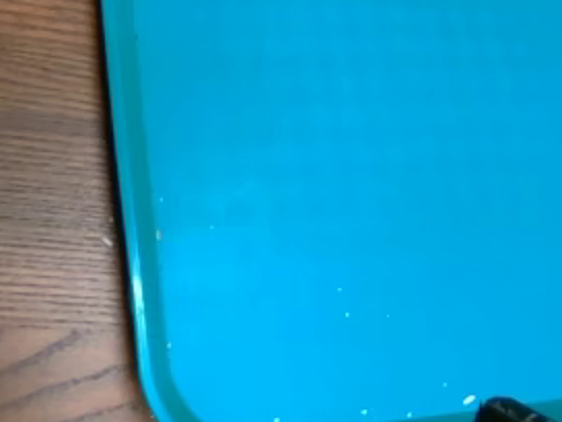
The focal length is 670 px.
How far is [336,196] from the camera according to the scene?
315 millimetres

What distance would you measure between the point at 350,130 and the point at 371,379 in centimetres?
11.3

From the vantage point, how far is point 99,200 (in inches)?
10.73

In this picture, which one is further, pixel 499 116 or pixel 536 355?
pixel 499 116

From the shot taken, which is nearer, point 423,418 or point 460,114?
point 423,418

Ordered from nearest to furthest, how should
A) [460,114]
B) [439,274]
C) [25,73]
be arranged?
[25,73] → [439,274] → [460,114]

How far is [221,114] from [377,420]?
148 mm

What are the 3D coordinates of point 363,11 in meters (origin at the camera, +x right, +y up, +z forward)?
(0.040, 0.101, 0.347)

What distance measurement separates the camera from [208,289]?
281 mm

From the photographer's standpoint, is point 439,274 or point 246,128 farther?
point 439,274

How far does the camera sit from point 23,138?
0.871 ft

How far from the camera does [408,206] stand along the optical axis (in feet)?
1.08

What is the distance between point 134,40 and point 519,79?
0.20 m

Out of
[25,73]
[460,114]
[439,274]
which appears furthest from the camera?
[460,114]

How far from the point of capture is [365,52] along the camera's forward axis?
13.43 inches

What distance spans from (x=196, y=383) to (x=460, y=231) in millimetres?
147

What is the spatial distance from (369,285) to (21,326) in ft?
0.50

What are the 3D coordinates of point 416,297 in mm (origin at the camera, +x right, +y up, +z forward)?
(59, -38, 319)

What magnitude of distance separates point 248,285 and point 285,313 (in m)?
0.02

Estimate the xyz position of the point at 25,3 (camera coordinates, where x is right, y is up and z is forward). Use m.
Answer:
(-0.113, 0.093, 0.279)

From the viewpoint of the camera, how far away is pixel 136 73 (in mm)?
289

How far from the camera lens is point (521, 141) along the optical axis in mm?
365

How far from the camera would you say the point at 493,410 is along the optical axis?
9.9cm
